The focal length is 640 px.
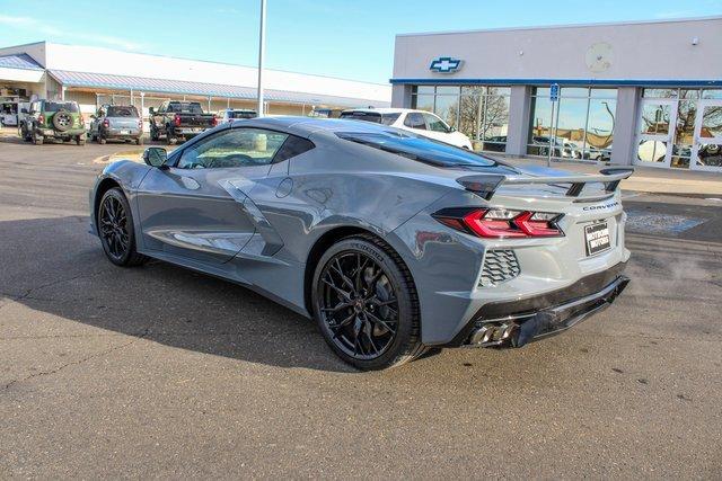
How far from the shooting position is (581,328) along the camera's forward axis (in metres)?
4.68

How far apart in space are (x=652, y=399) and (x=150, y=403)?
2.71m

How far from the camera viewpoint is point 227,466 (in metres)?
2.77

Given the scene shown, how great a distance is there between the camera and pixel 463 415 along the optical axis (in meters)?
3.30

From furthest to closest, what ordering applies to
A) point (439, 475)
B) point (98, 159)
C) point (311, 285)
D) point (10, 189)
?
point (98, 159)
point (10, 189)
point (311, 285)
point (439, 475)

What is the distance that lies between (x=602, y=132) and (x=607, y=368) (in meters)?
21.7

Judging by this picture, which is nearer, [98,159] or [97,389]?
[97,389]

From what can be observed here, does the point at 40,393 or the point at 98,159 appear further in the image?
the point at 98,159

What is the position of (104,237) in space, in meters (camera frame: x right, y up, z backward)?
(-2.40, 0.03, -6.01)

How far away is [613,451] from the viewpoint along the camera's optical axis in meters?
2.99

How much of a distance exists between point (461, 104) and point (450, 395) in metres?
25.3

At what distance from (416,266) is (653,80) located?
71.5 feet

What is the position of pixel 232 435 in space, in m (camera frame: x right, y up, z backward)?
(-0.60, -0.92, -3.03)

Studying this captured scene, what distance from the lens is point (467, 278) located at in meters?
3.25

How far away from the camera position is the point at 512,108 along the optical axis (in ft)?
84.5

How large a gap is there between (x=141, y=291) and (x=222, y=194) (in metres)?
1.21

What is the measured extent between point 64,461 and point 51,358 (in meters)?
1.24

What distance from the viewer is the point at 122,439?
2.95 meters

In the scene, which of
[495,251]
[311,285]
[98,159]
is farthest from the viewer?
[98,159]

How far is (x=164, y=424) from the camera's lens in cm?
312

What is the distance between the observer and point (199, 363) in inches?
151

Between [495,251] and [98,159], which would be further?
[98,159]

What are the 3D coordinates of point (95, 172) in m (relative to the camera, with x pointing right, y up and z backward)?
(-6.60, 1.68, -15.97)
